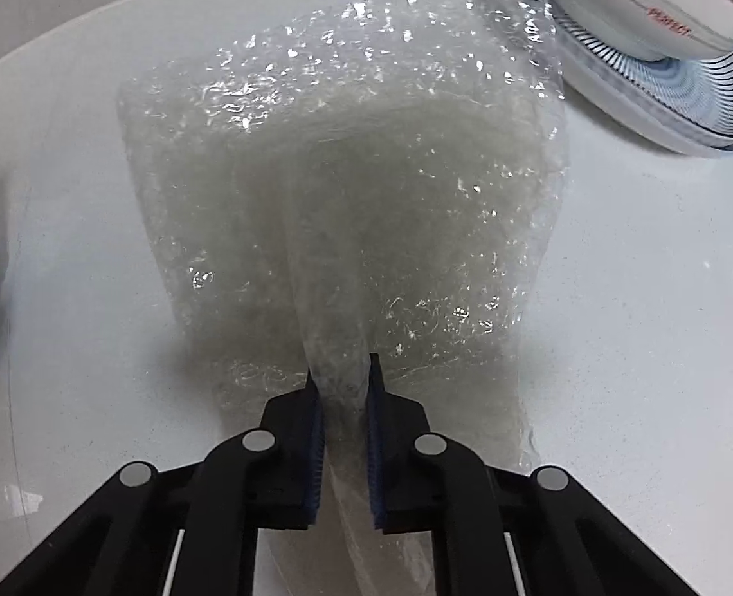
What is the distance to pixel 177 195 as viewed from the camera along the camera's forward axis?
0.144 metres

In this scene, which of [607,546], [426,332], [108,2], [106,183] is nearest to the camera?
[607,546]

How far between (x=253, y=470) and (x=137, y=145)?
0.523 feet

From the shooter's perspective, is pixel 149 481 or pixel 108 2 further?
pixel 108 2

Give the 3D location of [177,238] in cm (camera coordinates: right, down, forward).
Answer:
(-7.5, -2.3, 14.3)

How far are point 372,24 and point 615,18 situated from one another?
122 mm

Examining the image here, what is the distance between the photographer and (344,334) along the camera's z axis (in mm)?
129

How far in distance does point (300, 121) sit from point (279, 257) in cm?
5.6

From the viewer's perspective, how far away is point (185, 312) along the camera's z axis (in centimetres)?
14.3

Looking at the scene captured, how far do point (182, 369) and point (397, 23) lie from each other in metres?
0.188

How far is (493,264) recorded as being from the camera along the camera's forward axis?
0.463 feet

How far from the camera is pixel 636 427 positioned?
14.4 centimetres

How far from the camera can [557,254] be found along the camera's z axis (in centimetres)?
15.6

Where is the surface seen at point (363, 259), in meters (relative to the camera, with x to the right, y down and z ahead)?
(-0.001, -0.013, 0.135)

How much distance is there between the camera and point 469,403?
136 mm

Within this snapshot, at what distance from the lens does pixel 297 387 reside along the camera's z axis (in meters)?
0.135

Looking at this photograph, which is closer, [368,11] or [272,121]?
[272,121]
